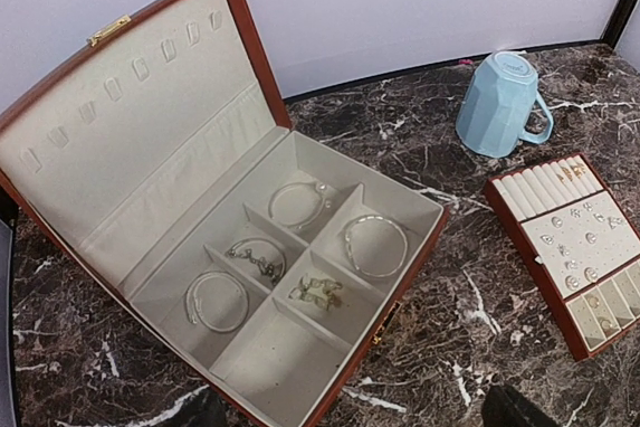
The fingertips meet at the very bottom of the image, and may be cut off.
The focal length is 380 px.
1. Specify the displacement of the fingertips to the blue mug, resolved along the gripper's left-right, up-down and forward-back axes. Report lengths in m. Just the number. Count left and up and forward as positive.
-0.160, 0.046, 0.327
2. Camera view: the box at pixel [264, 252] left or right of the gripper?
left
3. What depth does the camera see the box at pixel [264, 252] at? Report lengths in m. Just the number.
0.359
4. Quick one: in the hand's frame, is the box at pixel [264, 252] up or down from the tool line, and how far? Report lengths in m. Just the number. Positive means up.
-0.097
